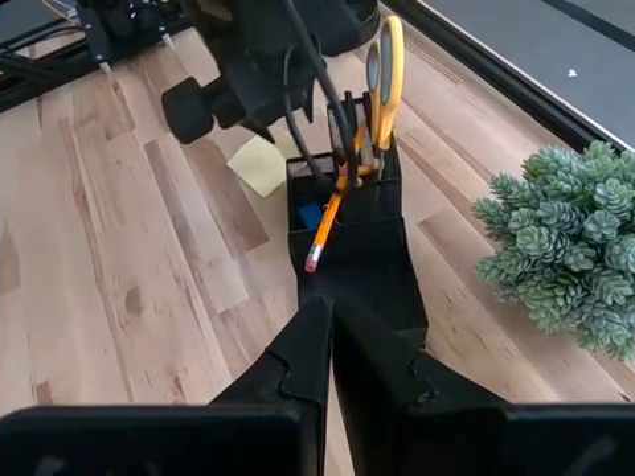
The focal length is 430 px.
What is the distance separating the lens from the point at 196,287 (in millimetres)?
420

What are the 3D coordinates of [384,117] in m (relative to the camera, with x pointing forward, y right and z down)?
(0.353, 0.054, -0.098)

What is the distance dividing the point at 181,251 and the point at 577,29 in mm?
2090

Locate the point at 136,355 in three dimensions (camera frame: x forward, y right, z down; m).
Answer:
(0.388, -0.168, 0.109)

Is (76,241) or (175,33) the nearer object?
(76,241)

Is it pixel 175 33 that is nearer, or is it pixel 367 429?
pixel 367 429

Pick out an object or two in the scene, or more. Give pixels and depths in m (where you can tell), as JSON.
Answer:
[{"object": "organizer", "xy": [360, 232], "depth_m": 0.381}, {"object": "orange pencil", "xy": [323, 226]}]

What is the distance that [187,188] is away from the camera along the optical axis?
491 mm

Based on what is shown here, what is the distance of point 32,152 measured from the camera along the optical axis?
56.7cm

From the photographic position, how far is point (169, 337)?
1.293 ft

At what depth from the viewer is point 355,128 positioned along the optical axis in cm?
38.4

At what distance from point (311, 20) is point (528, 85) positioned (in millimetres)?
285

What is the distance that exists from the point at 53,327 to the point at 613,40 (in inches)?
86.97

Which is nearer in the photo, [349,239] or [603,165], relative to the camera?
[603,165]

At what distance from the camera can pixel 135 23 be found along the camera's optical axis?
2.111 ft

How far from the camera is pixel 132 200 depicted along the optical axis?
49.4 centimetres

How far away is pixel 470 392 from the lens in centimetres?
6.2

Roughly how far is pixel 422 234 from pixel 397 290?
0.213 feet
